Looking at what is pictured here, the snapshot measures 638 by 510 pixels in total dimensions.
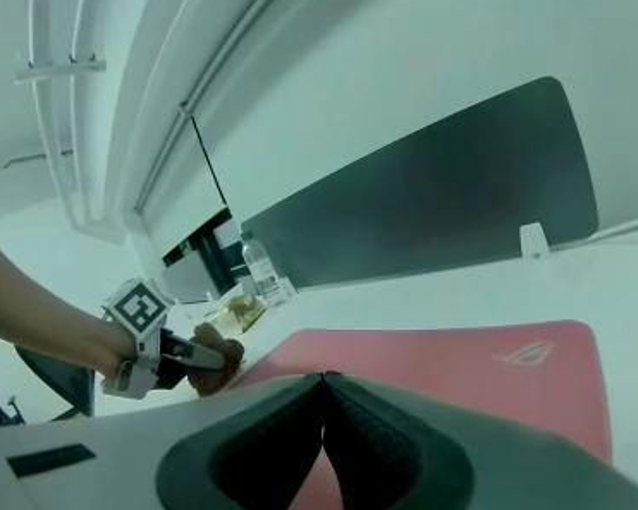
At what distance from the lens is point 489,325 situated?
266 millimetres

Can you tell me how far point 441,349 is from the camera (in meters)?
0.271

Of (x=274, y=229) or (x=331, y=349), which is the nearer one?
(x=331, y=349)

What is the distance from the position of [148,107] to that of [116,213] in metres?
1.837

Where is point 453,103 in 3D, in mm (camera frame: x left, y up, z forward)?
(-324, 365, 530)

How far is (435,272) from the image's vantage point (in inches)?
18.13

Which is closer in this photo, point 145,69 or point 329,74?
point 329,74

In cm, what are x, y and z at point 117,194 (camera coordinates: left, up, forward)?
(191.0, 54.9, 209.3)

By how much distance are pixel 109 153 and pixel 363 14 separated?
1.912 m

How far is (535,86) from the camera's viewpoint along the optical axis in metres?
0.246

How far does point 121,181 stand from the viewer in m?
1.897

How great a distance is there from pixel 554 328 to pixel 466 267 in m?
0.224

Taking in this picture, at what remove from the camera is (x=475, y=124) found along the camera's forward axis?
1.041ft

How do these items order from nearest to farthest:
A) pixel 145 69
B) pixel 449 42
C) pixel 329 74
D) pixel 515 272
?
pixel 515 272, pixel 449 42, pixel 329 74, pixel 145 69

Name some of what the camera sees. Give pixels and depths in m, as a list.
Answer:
- cloth (229,354): 0.402 m

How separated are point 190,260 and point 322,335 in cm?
92.9

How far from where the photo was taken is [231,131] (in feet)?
3.497

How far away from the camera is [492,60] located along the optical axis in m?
0.434
